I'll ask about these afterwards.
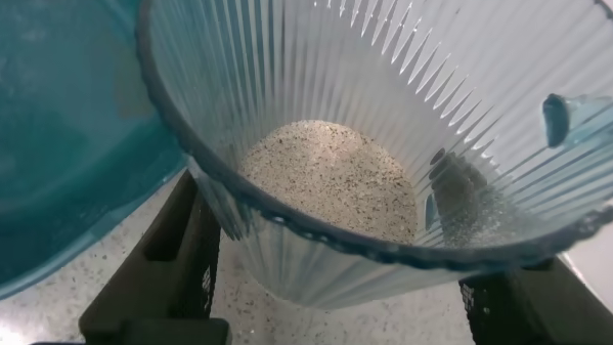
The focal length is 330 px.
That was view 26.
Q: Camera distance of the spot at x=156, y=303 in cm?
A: About 6.7 cm
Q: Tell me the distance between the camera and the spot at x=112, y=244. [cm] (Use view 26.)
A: About 19.9 cm
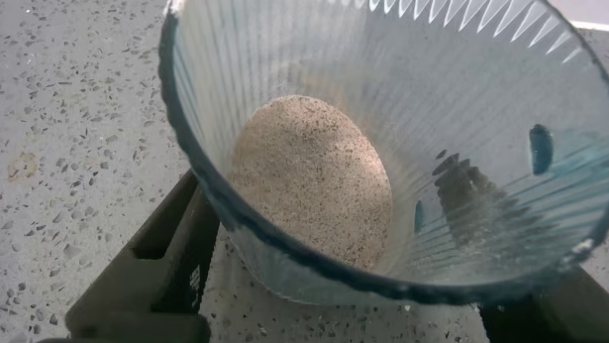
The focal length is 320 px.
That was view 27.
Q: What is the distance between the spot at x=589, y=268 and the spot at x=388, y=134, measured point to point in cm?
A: About 12.9 cm
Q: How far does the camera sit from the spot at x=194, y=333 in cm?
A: About 6.1 cm
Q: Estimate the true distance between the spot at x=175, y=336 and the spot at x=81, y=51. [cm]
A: About 18.1 cm
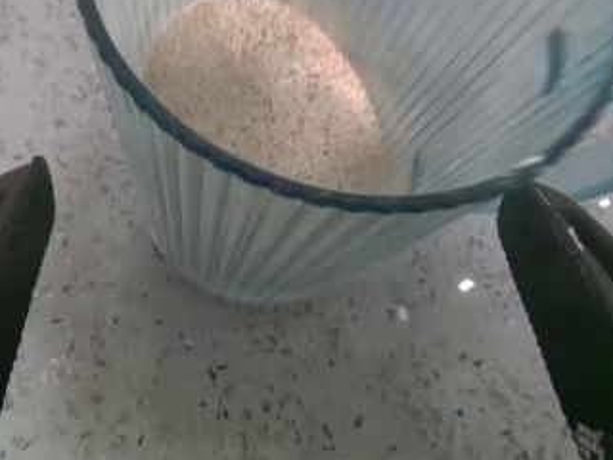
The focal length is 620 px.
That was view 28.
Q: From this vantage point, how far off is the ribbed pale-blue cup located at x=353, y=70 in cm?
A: About 20.5 cm
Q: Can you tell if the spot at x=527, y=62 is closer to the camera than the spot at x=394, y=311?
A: Yep
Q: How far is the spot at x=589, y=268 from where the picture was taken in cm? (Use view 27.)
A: About 16.6 cm
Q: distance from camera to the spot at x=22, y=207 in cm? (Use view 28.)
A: About 10.1 cm
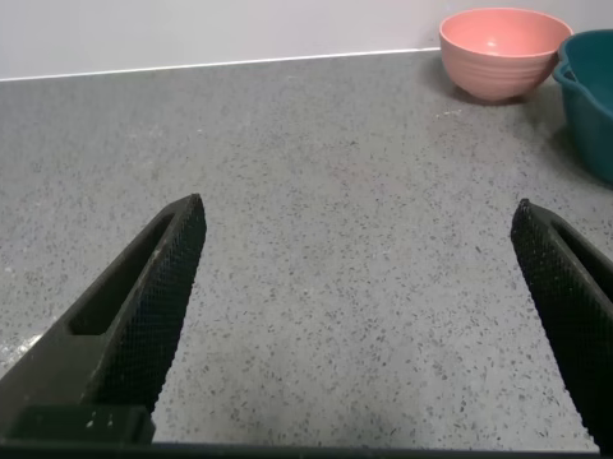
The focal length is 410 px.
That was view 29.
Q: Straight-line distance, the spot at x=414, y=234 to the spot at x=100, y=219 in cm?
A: About 29.6 cm
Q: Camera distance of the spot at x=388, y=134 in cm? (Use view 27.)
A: About 16.3 cm
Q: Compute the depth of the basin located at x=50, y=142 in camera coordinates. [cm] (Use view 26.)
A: About 18.5 cm
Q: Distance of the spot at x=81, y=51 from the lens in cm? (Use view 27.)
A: About 17.7 cm
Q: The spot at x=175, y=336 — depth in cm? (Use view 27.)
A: About 6.0 cm
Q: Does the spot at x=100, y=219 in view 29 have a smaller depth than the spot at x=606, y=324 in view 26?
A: Nope
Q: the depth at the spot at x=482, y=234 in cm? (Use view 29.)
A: About 34.7 cm
